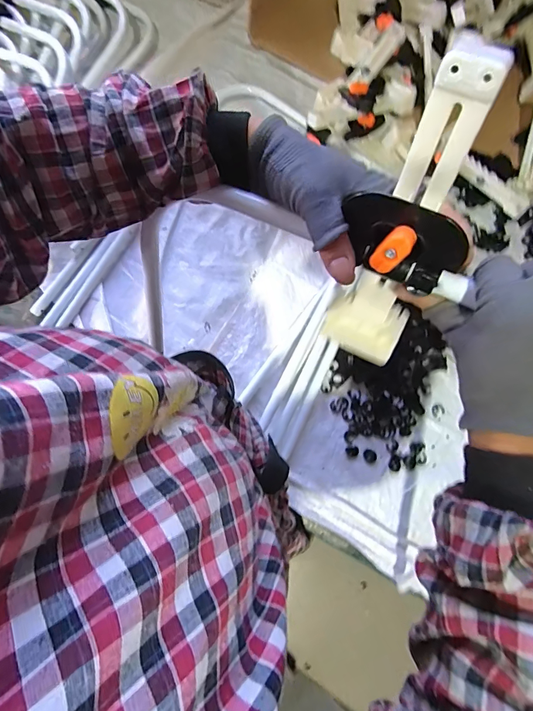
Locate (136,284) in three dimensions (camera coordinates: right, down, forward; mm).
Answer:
(-220, -119, 656)

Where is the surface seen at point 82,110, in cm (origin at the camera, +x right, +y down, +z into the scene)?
(-11.9, -15.8, 25.1)

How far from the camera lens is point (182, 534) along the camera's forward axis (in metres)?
0.168

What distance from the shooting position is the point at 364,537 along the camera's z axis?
0.575 m

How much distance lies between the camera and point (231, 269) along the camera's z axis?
676 millimetres

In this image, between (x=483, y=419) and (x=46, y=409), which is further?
(x=483, y=419)

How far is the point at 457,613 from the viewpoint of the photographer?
21.8 centimetres

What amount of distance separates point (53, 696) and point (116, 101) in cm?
30.1

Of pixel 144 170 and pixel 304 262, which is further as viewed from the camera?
pixel 304 262

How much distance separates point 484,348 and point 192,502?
0.581ft

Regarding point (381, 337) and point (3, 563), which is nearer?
point (3, 563)

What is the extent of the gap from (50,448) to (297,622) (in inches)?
55.79

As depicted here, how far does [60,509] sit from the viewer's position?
138 millimetres

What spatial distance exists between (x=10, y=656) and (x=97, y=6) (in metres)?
1.027

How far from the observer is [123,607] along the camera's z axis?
135mm

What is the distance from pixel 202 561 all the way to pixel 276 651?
62 mm

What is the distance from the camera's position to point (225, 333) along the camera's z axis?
642mm

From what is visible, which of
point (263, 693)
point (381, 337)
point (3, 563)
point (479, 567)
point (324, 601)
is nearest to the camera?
point (3, 563)

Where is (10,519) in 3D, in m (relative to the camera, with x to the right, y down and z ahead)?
(-0.075, 0.048, 0.114)

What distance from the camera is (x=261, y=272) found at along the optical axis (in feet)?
2.220

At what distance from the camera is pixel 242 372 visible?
63.3 cm

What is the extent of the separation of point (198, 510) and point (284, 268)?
54.7 centimetres

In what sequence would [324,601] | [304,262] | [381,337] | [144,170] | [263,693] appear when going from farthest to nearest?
[324,601] > [304,262] > [381,337] > [144,170] > [263,693]
